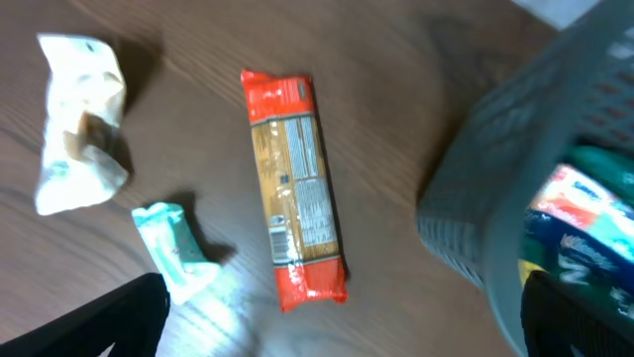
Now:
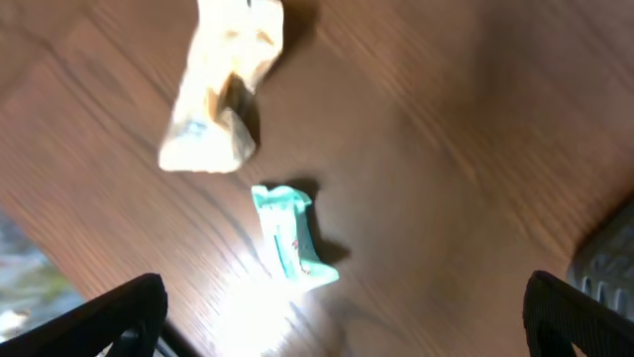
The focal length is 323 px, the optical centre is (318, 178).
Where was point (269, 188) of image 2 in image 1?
[146, 208]
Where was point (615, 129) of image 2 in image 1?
[423, 97]
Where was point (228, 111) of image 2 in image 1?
[89, 147]
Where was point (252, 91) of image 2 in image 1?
[115, 126]
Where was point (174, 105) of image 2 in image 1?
[42, 153]
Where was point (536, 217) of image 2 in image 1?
[382, 180]
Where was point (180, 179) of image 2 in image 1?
[65, 222]
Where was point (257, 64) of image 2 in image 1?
[105, 101]
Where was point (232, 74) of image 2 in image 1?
[86, 114]
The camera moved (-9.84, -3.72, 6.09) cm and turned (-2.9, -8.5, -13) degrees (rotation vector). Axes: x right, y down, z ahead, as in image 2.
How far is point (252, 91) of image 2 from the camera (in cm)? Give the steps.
Same point in image 1: (115, 126)
Lens distortion: small
Without the rotation = (115, 126) rotated by (2.9, 8.5, 13) degrees = (191, 77)
Shift in x = 191 - 252 = -61 px
Pixels from centre = 191 - 318 = -127 px
Depth = (focal length * move right - pixels from centre * move ahead) / shift = (323 * (-9.84) - (-127) * 6.09) / (-61) = (-3178.32 - (-773.43)) / (-61) = -2404.89 / (-61) = 39.4 cm
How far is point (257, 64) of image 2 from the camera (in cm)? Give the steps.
Same point in image 1: (105, 101)
Lens distortion: small
Without the rotation = (105, 101) rotated by (2.9, 8.5, 13) degrees = (187, 52)
Shift in x = 187 - 257 = -70 px
Pixels from centre = 187 - 318 = -131 px
Depth = (focal length * move right - pixels from centre * move ahead) / shift = (323 * (-9.84) - (-131) * 6.09) / (-70) = (-3178.32 - (-797.79)) / (-70) = -2380.53 / (-70) = 34.0 cm
